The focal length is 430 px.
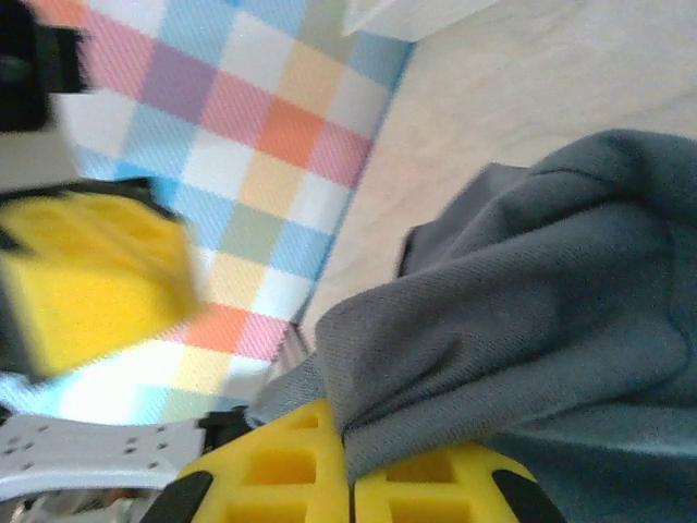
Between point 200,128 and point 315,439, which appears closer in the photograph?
point 315,439

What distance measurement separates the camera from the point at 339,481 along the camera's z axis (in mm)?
62

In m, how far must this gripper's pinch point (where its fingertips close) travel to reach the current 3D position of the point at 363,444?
0.023

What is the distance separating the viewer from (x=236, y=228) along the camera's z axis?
2.263 ft

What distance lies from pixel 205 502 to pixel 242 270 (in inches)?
26.53

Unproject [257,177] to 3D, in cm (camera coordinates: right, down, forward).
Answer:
(-13.6, -13.6, 67.7)

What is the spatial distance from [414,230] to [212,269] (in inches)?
15.12

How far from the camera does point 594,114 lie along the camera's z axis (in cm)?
30.6

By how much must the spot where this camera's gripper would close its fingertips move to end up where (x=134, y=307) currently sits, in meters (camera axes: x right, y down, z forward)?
(-0.054, -0.024, 0.014)

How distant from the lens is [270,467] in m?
0.072

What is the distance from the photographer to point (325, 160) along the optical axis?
0.704m

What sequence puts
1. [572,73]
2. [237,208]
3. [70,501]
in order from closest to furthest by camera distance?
[572,73]
[237,208]
[70,501]

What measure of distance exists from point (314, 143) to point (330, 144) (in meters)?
0.027

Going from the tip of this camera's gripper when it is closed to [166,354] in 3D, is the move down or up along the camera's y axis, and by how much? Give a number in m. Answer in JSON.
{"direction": "down", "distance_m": 0.118}

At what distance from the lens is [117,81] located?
57.8cm

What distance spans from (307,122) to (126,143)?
26.7 cm

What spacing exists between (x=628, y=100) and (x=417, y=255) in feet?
0.670

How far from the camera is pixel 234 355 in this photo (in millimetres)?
754

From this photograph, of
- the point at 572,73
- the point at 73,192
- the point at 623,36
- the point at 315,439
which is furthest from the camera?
the point at 572,73

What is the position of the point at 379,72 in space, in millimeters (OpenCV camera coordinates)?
(58, -308, 690)

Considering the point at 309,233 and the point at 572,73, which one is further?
the point at 309,233

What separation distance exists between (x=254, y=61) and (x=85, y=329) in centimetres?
61.1

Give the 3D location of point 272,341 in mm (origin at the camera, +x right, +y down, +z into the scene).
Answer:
(-127, 142, 771)

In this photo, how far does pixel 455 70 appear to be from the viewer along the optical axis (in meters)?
0.504

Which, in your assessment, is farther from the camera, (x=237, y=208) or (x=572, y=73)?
(x=237, y=208)

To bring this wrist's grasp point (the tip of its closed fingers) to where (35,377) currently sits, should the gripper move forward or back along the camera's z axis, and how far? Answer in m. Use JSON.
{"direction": "forward", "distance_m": 0.024}

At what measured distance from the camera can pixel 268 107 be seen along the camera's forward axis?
0.651 m
